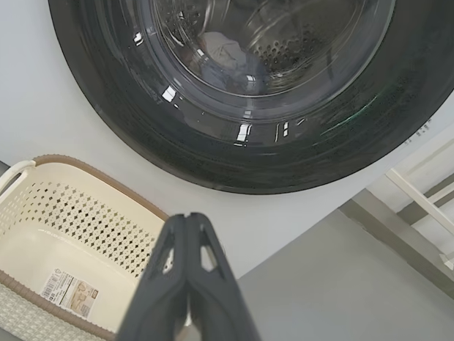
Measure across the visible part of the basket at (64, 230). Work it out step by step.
True size ≈ 23.8 cm
Opposite edges: (19, 337), (92, 168)
Apparent size = √((92 - 19)² + (337 - 168)²) = 184 px
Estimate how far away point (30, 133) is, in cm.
55.2
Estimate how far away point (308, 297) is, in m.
0.924
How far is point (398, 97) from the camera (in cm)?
41.2
